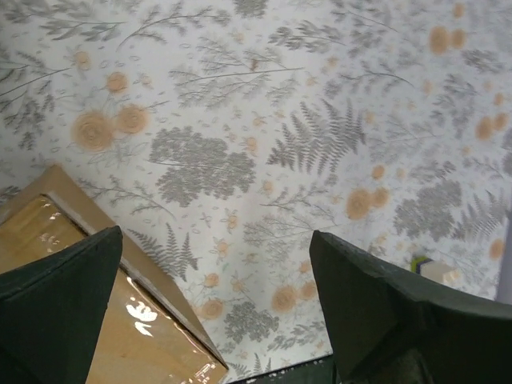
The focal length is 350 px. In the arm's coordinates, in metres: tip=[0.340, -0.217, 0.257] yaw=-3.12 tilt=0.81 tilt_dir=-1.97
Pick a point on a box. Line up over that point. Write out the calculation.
Box: pixel (156, 350)
Where the gripper would land: (126, 181)
Gap right in the image ≈ -0.007 m (measured parallel to the ground, though from here the point appears right of the landing spot)
Gap up in the image ≈ -0.102 m
Image right, in the arm's axes = (cos(yaw), sin(yaw)) = (cos(-3.12), sin(-3.12)) = (-1.000, -0.022)
Image up, in the arm's axes = (-sin(yaw), cos(yaw)) = (0.022, -1.000)
Move = gap right × image right + gap up × image up = -0.007 × (-1.000, -0.022) + (-0.102) × (0.022, -1.000) = (0.005, 0.102) m
New position = tip + move = (0.340, -0.217) + (0.005, 0.102) = (0.345, -0.115) m
Length of the move = √(0.005² + 0.102²) = 0.102 m
Lined up to begin with (within 0.02 m)? 0.102 ≥ 0.02, so no
